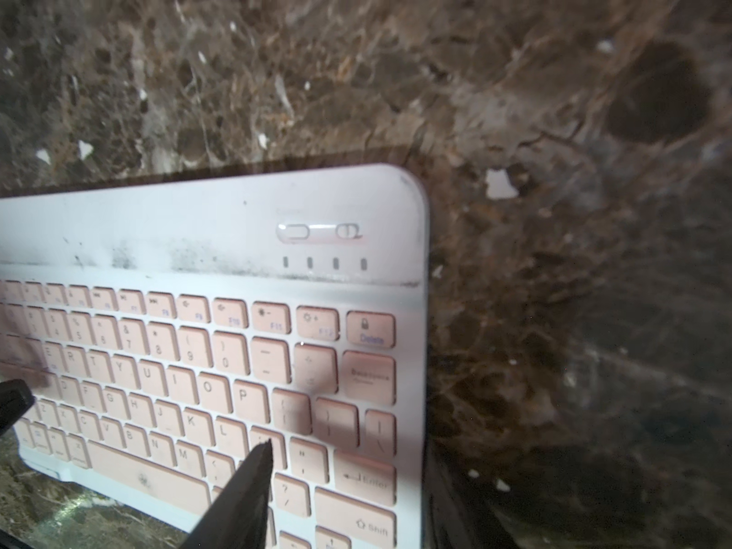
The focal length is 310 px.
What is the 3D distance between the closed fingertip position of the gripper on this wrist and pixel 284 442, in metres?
0.021

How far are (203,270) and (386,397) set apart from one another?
68 millimetres

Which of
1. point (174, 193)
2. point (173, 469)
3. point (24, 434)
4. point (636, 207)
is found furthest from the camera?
point (24, 434)

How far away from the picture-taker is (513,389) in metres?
0.084

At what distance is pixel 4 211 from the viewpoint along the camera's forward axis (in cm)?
12.2

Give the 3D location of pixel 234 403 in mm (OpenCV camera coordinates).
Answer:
(-46, 42, 102)

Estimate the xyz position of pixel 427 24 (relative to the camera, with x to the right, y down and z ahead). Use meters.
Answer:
(0.014, -0.053, 0.073)

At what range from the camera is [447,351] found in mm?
87

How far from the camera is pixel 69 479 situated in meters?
0.154

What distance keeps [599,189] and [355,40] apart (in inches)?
2.55

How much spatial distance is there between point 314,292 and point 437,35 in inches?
2.55

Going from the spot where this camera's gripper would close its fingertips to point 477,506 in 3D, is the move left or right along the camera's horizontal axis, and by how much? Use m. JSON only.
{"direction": "right", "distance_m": 0.031}

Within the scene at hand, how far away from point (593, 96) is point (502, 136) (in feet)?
0.057

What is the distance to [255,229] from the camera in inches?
3.49

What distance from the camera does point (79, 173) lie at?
11.6cm

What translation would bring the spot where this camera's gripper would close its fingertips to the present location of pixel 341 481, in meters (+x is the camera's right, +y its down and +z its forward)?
(-0.002, 0.008, 0.001)

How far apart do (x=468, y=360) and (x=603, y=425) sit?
0.034 m

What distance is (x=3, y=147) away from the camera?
127mm

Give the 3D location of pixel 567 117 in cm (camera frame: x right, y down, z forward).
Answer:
(4.2, -3.1, 6.9)

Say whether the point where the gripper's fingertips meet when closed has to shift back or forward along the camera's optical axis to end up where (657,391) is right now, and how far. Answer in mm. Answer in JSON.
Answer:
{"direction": "back", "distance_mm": 19}

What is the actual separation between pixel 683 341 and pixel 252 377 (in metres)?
0.111

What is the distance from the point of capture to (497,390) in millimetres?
85

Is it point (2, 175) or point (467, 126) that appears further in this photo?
point (2, 175)

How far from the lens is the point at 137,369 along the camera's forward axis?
0.114 meters

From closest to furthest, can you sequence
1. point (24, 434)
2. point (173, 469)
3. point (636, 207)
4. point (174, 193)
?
point (636, 207), point (174, 193), point (173, 469), point (24, 434)

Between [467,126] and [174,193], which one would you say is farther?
[174,193]

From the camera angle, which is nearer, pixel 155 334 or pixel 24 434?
pixel 155 334
